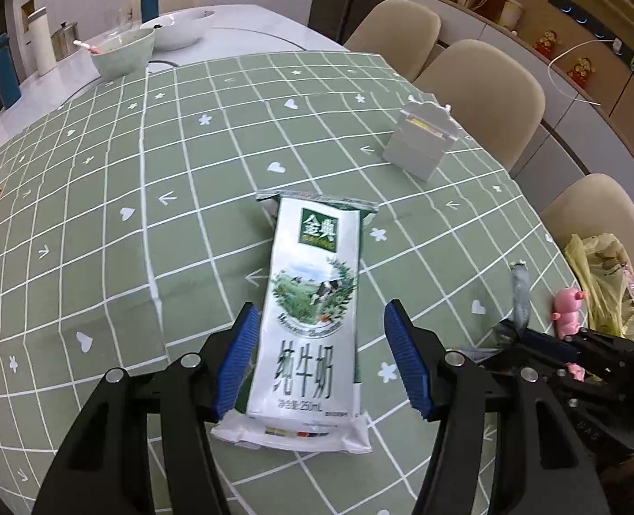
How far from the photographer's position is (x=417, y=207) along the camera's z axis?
0.769 ft

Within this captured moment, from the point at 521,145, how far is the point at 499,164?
44.8 centimetres

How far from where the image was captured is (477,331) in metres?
0.186

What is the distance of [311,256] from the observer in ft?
0.515

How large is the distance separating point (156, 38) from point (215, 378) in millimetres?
540

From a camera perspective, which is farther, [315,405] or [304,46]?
[304,46]

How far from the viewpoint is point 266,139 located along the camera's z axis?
24.4cm

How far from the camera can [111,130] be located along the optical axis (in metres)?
0.220

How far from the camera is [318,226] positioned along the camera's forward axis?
0.544ft

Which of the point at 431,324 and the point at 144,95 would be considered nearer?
the point at 431,324

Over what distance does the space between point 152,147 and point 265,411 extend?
0.251 m

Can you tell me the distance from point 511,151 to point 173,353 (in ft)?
2.869

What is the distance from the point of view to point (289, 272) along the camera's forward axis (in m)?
0.150

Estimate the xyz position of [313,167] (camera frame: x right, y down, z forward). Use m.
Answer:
(-0.003, -0.081, 0.235)

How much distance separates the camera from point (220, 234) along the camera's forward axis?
188 millimetres

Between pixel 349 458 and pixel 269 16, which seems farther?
pixel 269 16

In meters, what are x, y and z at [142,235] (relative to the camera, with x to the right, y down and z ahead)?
(-0.132, -0.015, 0.174)

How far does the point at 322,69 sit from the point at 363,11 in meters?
1.209

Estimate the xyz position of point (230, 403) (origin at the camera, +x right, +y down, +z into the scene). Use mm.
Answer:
(-26, 45, 72)

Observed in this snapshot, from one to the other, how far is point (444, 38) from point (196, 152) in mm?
1096

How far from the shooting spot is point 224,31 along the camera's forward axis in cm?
41.5

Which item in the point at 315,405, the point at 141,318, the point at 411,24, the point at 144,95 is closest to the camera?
the point at 315,405

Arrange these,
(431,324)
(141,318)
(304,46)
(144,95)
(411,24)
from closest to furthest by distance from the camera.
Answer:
(141,318), (431,324), (144,95), (304,46), (411,24)
